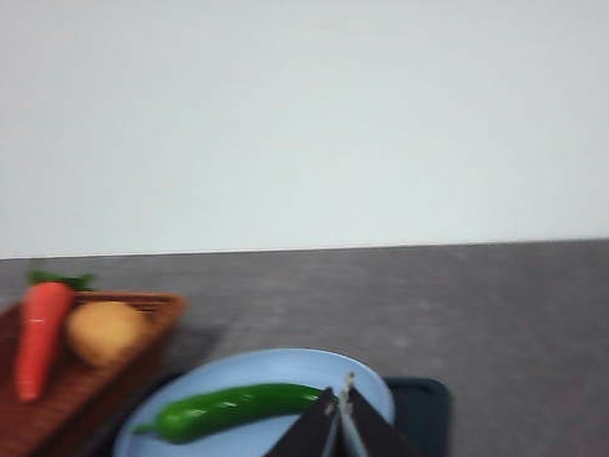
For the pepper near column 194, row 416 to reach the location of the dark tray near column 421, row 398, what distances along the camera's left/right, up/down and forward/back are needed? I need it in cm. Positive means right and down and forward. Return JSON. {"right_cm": 17.8, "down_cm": -0.7, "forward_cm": 3.6}
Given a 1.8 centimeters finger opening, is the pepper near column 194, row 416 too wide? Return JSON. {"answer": true}
